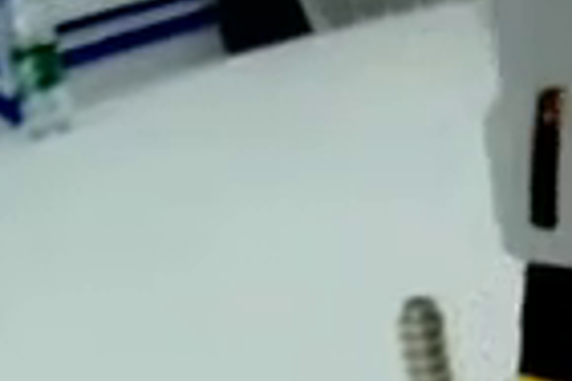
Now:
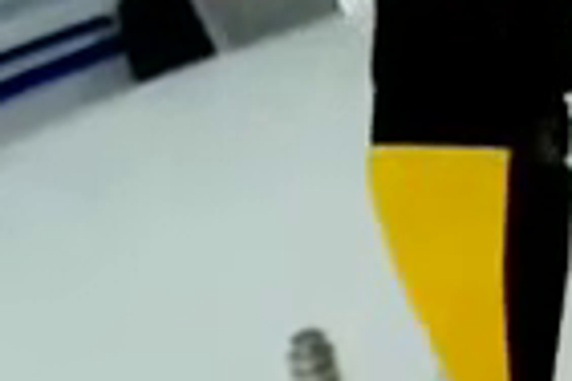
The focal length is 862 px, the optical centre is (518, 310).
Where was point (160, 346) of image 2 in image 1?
[253, 307]
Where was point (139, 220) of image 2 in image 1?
[234, 186]
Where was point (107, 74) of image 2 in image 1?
[202, 42]
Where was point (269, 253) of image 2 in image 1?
[366, 227]
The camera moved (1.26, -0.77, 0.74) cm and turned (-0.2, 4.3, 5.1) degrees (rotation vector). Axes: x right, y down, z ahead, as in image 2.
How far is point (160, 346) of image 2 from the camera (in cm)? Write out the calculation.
Match in image 1: (253, 307)
Lens distortion: too large to triangulate
Estimated depth ≈ 39.1 cm
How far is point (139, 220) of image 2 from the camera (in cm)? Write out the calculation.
Match in image 1: (234, 186)
Lens distortion: too large to triangulate
Estimated depth ≈ 57.8 cm
